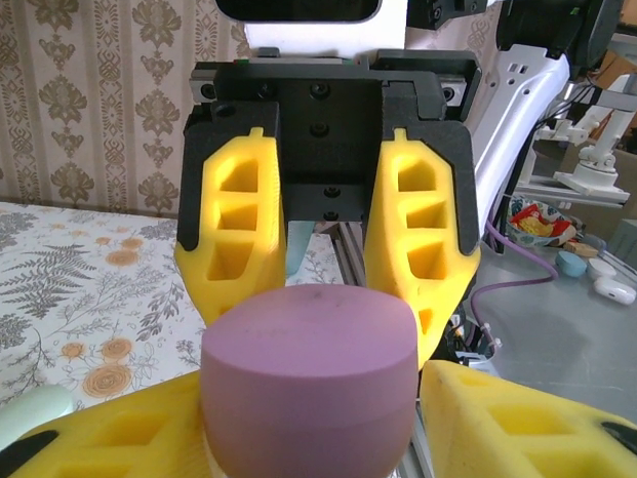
Give the depth of point (x=593, y=301) relative to the camera. Use millimeters. Just the number.
645
point (x=80, y=73) or point (x=192, y=353) nearer to camera
point (x=192, y=353)
Can you tell me which is farther away, point (x=231, y=151) or point (x=67, y=140)?
point (x=67, y=140)
Which has the larger distance to the camera, point (x=540, y=389) or point (x=314, y=182)?
point (x=540, y=389)
